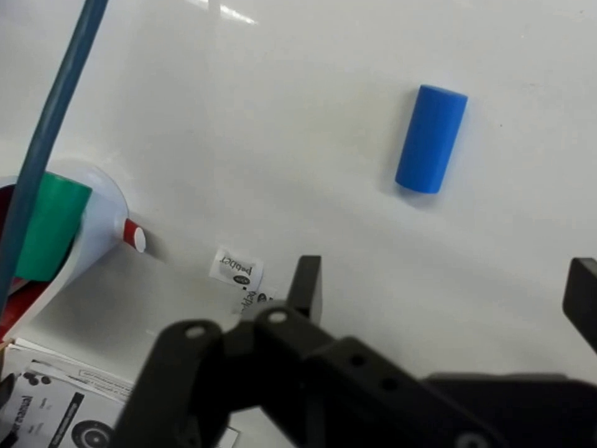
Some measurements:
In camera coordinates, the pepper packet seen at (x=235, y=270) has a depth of 346 millimeters.
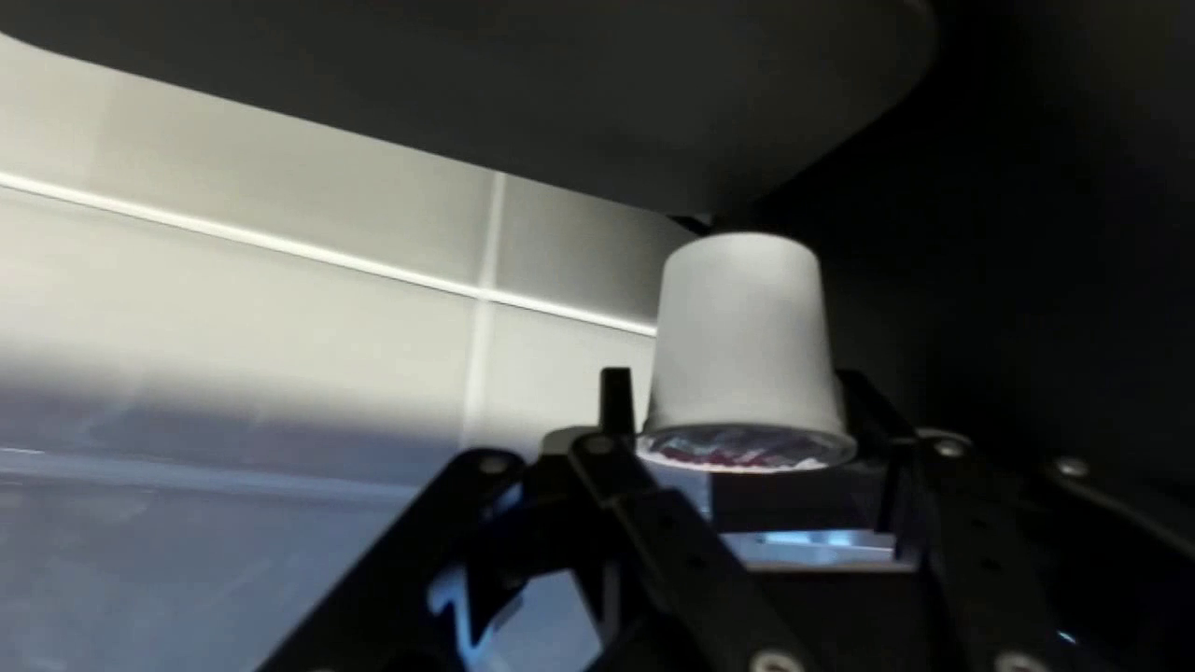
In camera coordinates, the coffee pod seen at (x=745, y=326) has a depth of 151 millimeters.
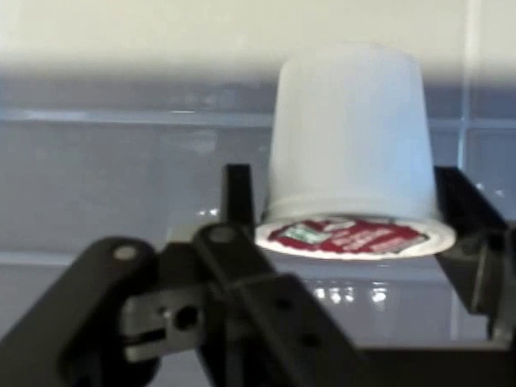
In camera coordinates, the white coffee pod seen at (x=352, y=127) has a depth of 154 millimeters.
